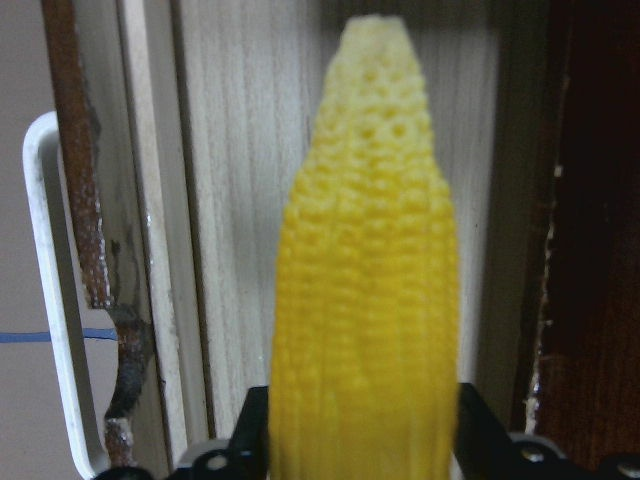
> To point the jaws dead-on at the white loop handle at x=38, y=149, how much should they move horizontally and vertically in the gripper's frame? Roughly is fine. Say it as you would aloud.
Left: twelve centimetres / up: nine centimetres.
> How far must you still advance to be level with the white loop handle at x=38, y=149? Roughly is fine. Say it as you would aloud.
Two centimetres.
